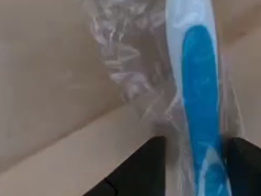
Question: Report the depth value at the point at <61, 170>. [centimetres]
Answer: approx. 11.8 centimetres

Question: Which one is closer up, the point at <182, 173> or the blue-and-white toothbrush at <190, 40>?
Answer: the blue-and-white toothbrush at <190, 40>

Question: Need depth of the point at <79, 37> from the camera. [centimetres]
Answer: approx. 9.9 centimetres

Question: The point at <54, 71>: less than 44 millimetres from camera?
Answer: no

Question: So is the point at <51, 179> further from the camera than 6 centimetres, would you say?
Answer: yes

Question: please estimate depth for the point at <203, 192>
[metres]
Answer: approx. 0.111 metres

